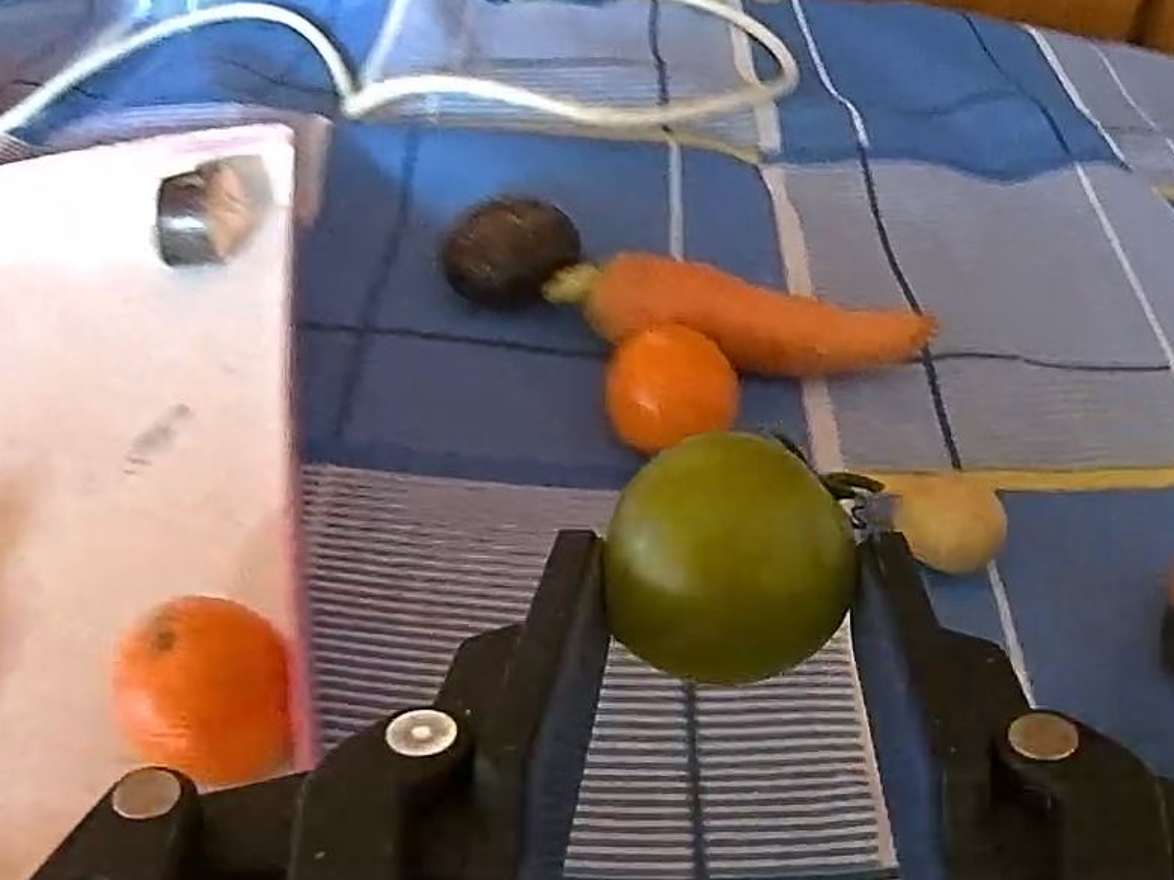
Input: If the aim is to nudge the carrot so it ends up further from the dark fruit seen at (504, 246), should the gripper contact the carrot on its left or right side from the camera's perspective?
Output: left
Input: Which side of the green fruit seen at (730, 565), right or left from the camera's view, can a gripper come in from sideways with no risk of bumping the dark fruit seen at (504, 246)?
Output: right
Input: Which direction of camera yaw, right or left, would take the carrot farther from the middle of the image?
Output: left
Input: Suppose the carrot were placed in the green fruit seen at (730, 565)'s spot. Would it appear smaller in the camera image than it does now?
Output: no
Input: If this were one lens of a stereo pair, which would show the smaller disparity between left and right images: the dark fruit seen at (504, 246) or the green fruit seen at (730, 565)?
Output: the dark fruit
